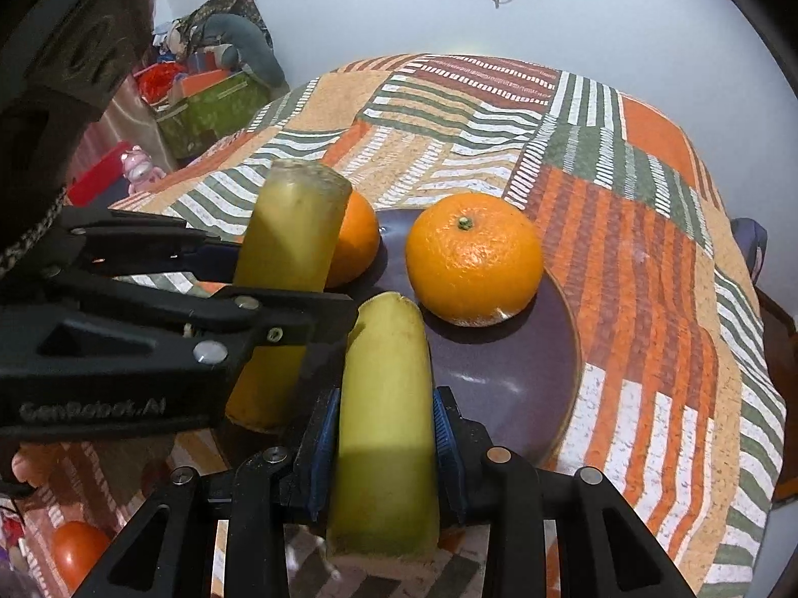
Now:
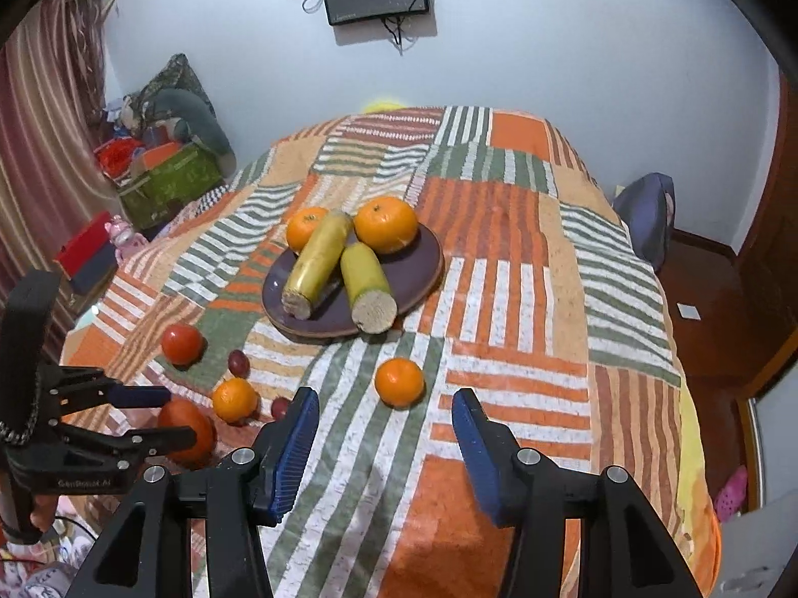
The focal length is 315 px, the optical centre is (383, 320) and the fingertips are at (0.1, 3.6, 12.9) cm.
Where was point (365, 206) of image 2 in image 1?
[438, 200]
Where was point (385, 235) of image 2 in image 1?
[472, 293]
